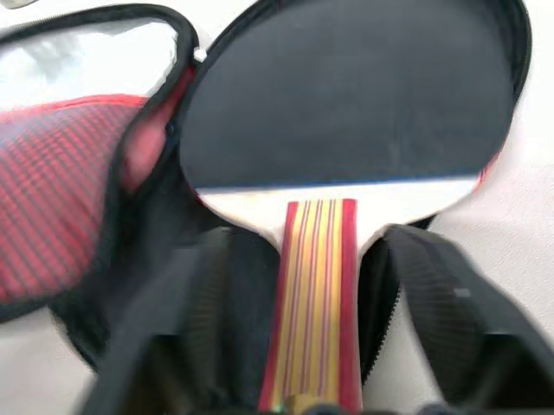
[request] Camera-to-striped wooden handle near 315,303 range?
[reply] 10.4 centimeters.
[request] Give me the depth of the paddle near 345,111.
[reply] 16.6 centimeters.
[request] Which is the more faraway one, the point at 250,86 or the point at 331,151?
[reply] The point at 250,86.
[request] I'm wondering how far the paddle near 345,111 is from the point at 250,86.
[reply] 6.1 centimeters.
